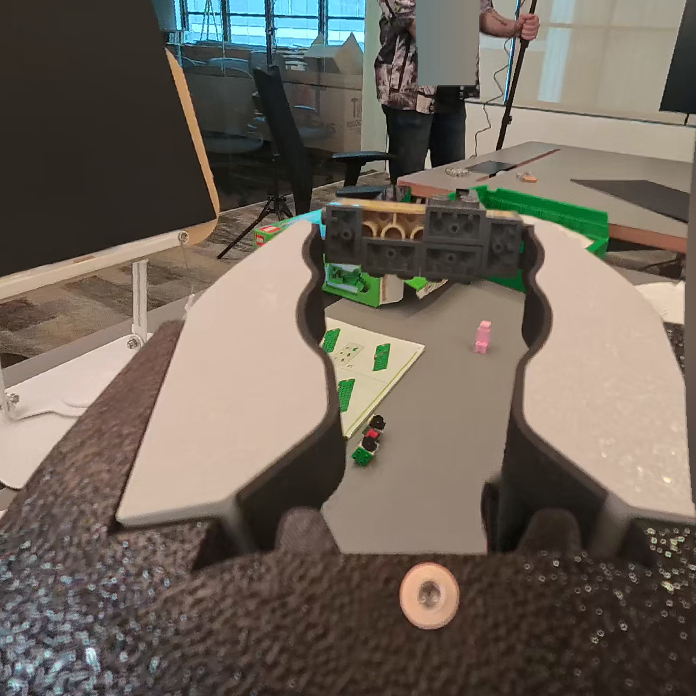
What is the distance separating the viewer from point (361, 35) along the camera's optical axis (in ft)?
14.50

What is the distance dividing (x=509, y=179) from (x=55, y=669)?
138.5 centimetres

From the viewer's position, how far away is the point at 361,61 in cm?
415.5

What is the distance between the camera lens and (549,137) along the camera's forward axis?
12.475ft

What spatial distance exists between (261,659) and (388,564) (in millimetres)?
14

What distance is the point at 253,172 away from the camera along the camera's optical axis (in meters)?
3.67

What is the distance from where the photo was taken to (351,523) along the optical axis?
447mm

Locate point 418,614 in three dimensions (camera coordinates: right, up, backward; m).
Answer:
(0.008, -0.027, -0.056)

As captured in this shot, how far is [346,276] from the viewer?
0.78 metres

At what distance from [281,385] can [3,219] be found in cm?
47.3

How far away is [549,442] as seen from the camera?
70 millimetres

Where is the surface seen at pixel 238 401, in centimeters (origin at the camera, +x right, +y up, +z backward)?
(-1.6, -0.7, -8.2)

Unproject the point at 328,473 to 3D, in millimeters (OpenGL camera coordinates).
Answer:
(-2, -18, -80)

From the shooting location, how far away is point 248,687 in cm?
5.2

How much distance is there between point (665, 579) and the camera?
5.5 centimetres
